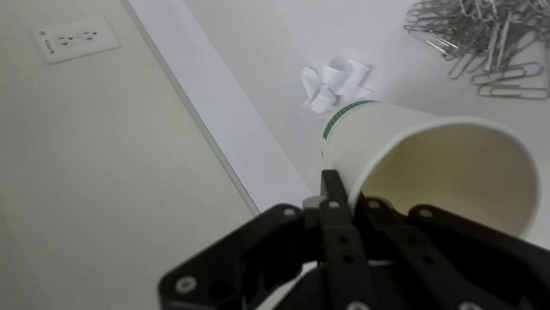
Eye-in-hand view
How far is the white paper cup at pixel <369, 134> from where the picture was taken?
~15.2 cm.

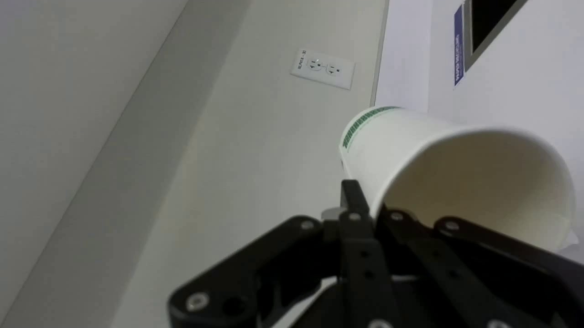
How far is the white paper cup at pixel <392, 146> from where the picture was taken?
~15.0 cm.

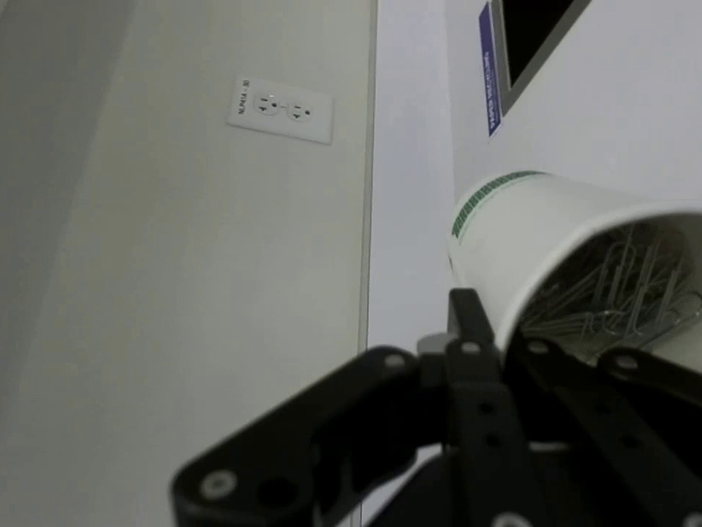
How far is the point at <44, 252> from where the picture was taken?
~51.9 cm.

